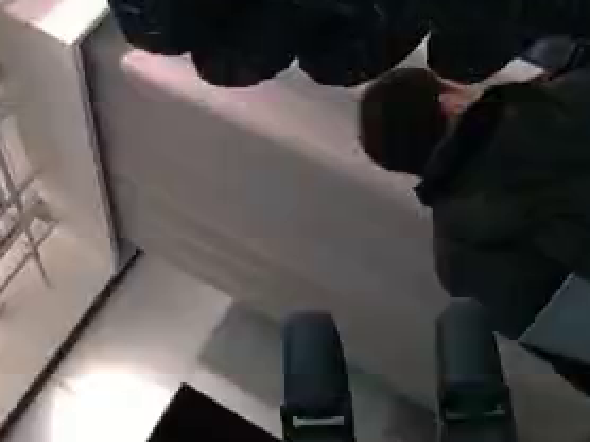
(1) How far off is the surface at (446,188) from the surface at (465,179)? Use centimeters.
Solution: approx. 6.1 centimeters
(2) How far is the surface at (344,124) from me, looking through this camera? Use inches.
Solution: approx. 124.1 inches
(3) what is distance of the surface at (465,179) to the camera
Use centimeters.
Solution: approx. 146.7 centimeters
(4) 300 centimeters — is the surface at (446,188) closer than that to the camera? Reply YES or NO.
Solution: YES
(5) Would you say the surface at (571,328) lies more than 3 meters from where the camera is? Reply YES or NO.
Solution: NO
